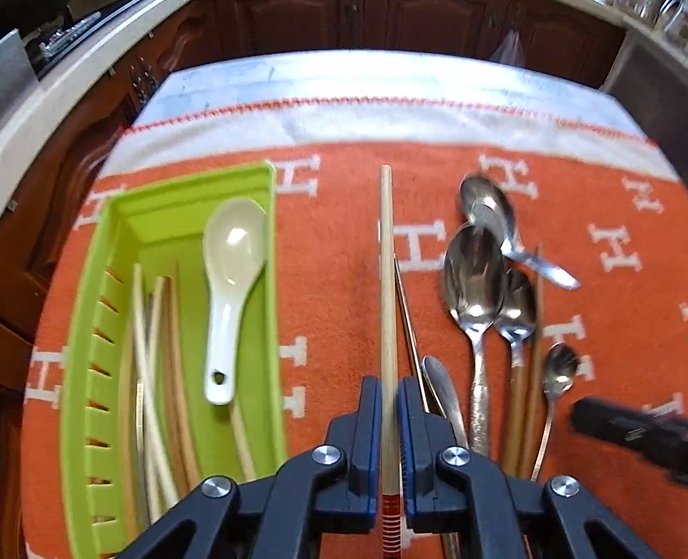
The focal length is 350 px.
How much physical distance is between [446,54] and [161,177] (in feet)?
2.701

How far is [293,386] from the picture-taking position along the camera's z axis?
176mm

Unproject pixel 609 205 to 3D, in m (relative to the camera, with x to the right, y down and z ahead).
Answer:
(0.236, -0.071, 0.245)

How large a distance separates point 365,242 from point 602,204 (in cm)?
21.9

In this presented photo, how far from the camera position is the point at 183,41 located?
0.519 metres

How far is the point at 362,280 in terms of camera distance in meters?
0.207

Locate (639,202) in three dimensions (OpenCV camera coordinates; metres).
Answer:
(0.288, -0.083, 0.251)

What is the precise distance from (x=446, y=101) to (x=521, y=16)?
687mm

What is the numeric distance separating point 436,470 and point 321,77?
38.5cm

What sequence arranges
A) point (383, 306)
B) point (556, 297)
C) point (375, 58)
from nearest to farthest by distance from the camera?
point (383, 306)
point (556, 297)
point (375, 58)

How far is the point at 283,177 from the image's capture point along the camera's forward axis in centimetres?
25.3

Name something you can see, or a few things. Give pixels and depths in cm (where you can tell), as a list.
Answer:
- thin metal chopstick [410,324]: 19.0 cm
- white ceramic spoon [233,255]: 19.6 cm
- pale wooden chopstick [386,266]: 15.1 cm
- white counter [2,152]
- green tray [82,312]: 15.3 cm
- orange cloth [642,312]: 19.1 cm

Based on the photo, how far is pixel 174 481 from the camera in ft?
0.472

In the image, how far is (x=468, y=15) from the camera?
2.149 ft

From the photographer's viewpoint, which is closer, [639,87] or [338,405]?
[338,405]

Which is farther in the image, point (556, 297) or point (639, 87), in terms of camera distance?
point (639, 87)

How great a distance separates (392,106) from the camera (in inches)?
11.88

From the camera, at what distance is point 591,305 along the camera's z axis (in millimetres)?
195
